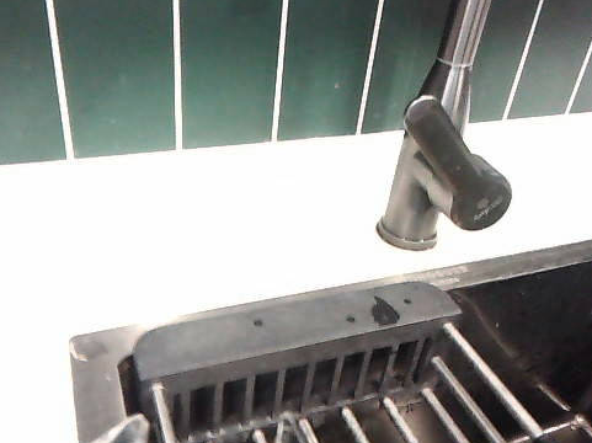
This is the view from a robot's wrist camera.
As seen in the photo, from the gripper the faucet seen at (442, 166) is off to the right.
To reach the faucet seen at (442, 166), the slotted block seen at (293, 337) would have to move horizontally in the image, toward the right.
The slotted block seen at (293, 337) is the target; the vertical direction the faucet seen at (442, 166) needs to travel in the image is down.
